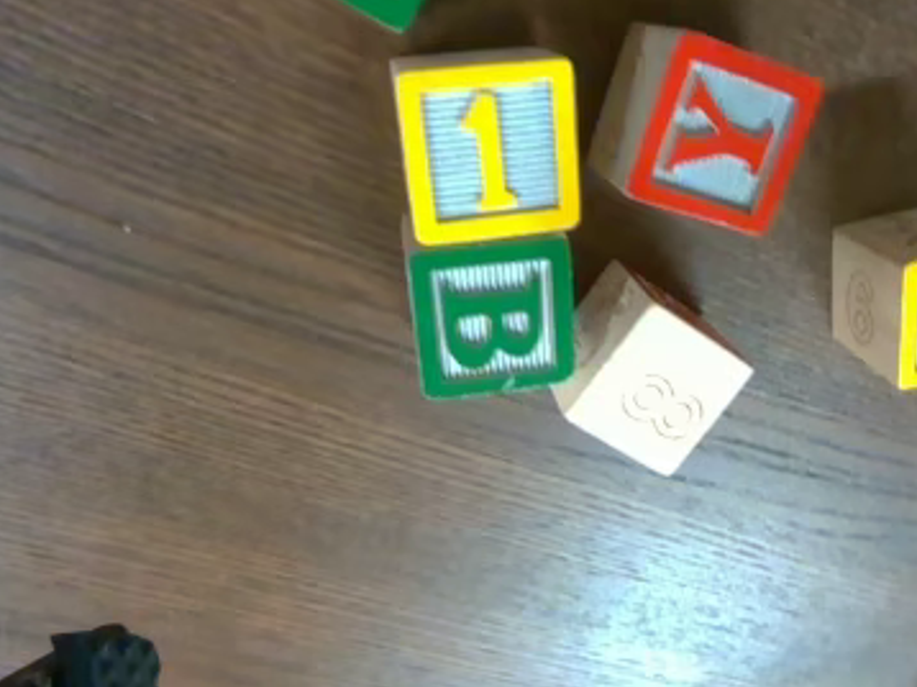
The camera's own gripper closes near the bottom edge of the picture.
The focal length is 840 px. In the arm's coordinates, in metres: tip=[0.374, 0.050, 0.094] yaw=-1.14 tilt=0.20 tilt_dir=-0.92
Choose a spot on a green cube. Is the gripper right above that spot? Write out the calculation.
Green cube: pixel (493, 288)
Spot straight below the gripper: (483, 393)
Offset right in the image ≈ 0.002 m
Offset up in the image ≈ 0.022 m
Image right, in the arm's axes = (cos(yaw), sin(yaw)) = (cos(-1.14), sin(-1.14)) = (0.418, -0.909)
Image up, in the arm's axes = (-sin(yaw), cos(yaw)) = (0.909, 0.418)
Move = offset right * image right + offset up * image up = 0.002 * (0.418, -0.909) + 0.022 * (0.909, 0.418) = (0.021, 0.007) m
Goal = tip + move = (0.374, 0.050) + (0.021, 0.007) = (0.395, 0.057) m
Distance to move = sqrt(0.021^2 + 0.007^2) = 0.022 m
Lined up (within 0.02 m)? 0.022 >= 0.02, so no
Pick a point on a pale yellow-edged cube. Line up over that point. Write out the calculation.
Pale yellow-edged cube: pixel (657, 383)
Spot straight below the gripper: (483, 393)
Offset right in the image ≈ 0.036 m
Offset up in the image ≈ -0.001 m
Image right, in the arm's axes = (cos(yaw), sin(yaw)) = (cos(-1.14), sin(-1.14)) = (0.418, -0.909)
Image up, in the arm's axes = (-sin(yaw), cos(yaw)) = (0.909, 0.418)
Move = offset right * image right + offset up * image up = 0.036 * (0.418, -0.909) + (-0.001) * (0.909, 0.418) = (0.014, -0.033) m
Goal = tip + move = (0.374, 0.050) + (0.014, -0.033) = (0.388, 0.017) m
Distance to move = sqrt(0.014^2 + (-0.033)^2) = 0.036 m
Lined up before moving (within 0.02 m)? 0.036 >= 0.02, so no
